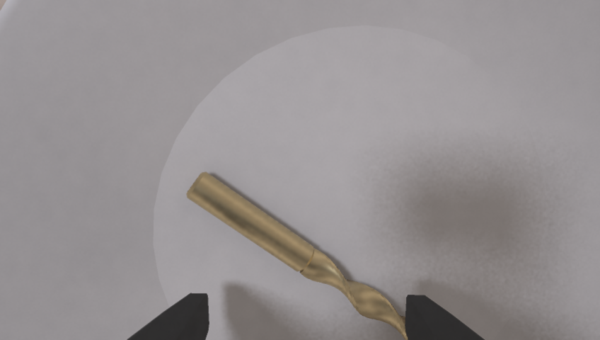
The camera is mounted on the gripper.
Operator: Sideways move to line up with the plate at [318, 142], please.
Robot: 0.4 cm to the right
Operator: Sideways move to line up with the drill bit, please.
Robot: 0.6 cm to the left
Operator: Sideways move to line up with the point at [388, 121], please.
Robot: 2.7 cm to the right
Operator: Sideways move to line up with the point at [531, 335], please.
Robot: 8.5 cm to the right
Operator: Sideways move to line up with the point at [109, 253], please.
Robot: 6.2 cm to the left
Operator: How much up or down, in tool terms, separates the jaws' aim from the plate?
Robot: 4.8 cm up
Operator: Please report the up or down distance, in the wrist camera image, between the gripper's pointing line and the drill bit.
Robot: 1.6 cm up
Operator: tcp to the drill bit along the approach axis, how far
Robot: 1.0 cm
